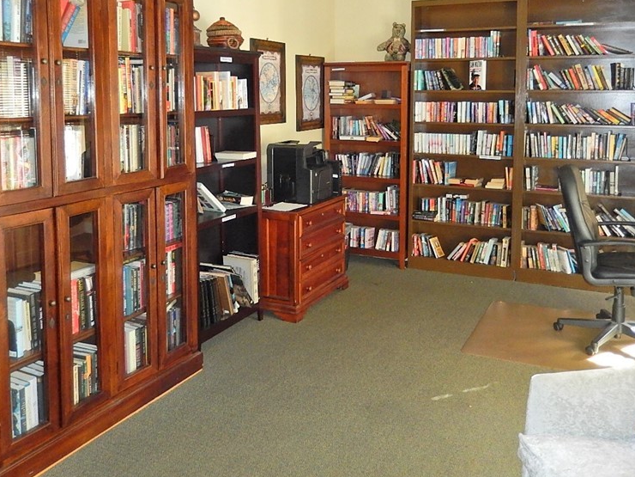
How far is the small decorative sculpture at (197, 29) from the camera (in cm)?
374.6
